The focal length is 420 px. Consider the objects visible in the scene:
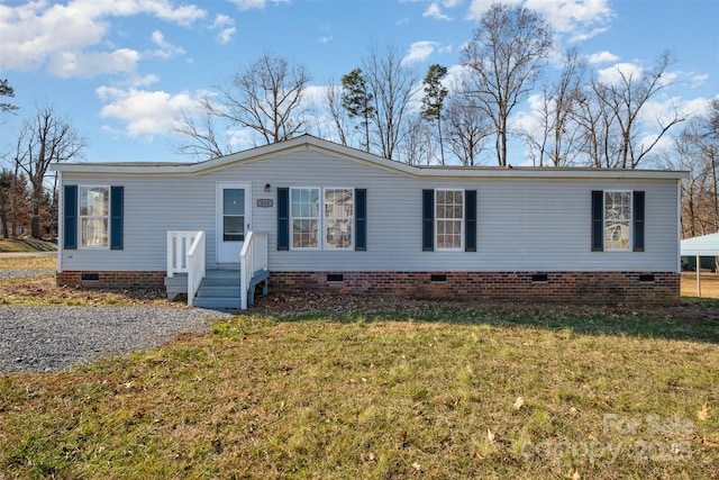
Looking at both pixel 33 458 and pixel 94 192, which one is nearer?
pixel 33 458

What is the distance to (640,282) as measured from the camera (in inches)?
397

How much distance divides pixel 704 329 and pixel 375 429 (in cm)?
716

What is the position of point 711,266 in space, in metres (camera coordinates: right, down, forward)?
(24.05, 1.84, 28.55)

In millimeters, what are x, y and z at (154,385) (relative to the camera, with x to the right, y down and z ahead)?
(-1913, 1352, 3900)

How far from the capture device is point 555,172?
32.3ft

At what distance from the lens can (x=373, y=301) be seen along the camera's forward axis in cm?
916

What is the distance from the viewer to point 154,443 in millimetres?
2869

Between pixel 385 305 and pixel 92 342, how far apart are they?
5278mm

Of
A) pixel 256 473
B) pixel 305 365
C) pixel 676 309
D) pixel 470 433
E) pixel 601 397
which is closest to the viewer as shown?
pixel 256 473

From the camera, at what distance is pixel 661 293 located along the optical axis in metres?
10.1

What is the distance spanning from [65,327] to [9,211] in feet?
134

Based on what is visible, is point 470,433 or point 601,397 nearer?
point 470,433

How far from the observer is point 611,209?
33.0 feet

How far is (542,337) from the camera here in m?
6.22

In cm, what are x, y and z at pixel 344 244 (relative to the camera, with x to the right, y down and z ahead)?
(-35, 11, 978)

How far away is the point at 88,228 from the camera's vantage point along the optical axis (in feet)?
31.3

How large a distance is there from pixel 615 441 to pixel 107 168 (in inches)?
406

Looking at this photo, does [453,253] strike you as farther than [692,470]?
Yes

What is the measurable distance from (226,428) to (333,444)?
32.7 inches

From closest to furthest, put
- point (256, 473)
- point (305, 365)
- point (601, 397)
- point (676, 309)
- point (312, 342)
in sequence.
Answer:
point (256, 473)
point (601, 397)
point (305, 365)
point (312, 342)
point (676, 309)

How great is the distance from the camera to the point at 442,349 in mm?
5383

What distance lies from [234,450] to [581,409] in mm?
2815
